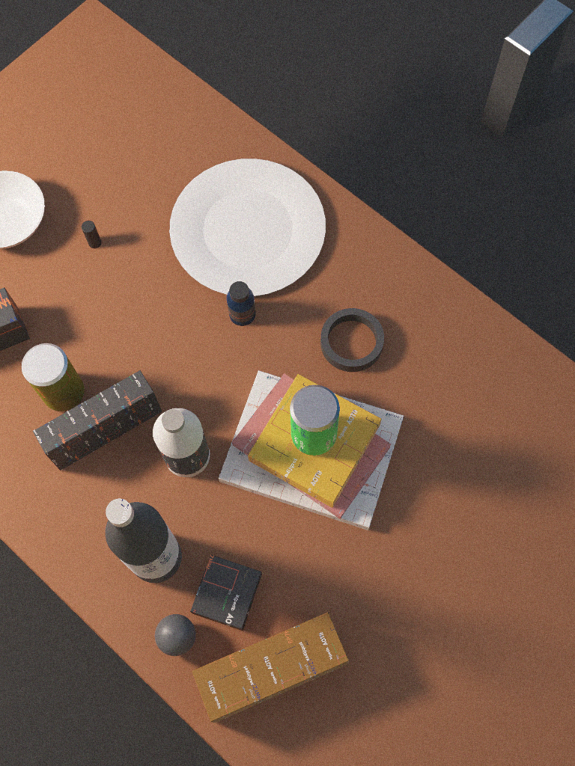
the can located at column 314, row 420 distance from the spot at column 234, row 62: 5.1 ft
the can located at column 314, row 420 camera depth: 4.2 ft
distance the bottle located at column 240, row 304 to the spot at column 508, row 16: 5.1 ft
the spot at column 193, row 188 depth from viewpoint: 5.2 ft
